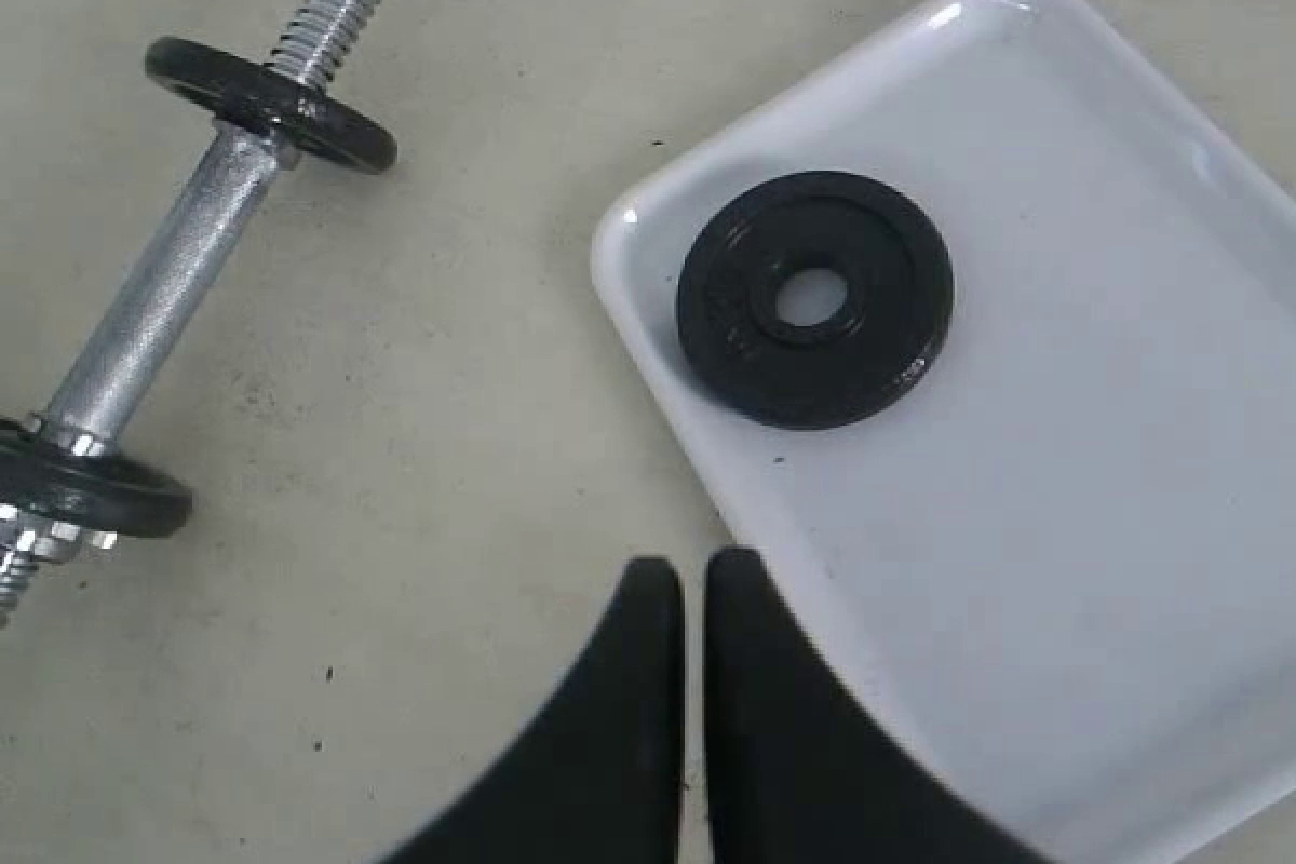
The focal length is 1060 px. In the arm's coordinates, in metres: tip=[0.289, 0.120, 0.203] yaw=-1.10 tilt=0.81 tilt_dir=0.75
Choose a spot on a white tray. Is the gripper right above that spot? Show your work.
White tray: pixel (1087, 567)
Where the gripper would land: (866, 747)
Offset right in the picture ≈ 0.065 m
Offset up in the picture ≈ 0.049 m
Picture right, in the arm's axes = (cos(yaw), sin(yaw)) = (cos(-1.10), sin(-1.10)) = (0.454, -0.891)
Picture up, in the arm's axes = (-sin(yaw), cos(yaw)) = (0.891, 0.454)
Move = offset right · picture right + offset up · picture up = 0.065 · (0.454, -0.891) + 0.049 · (0.891, 0.454) = (0.073, -0.036) m
New position = tip + move = (0.289, 0.120) + (0.073, -0.036) = (0.362, 0.084) m
Length of the move = √(0.073² + (-0.036)²) = 0.081 m
Lined up (within 0.02 m)? 0.081 ≥ 0.02, so no
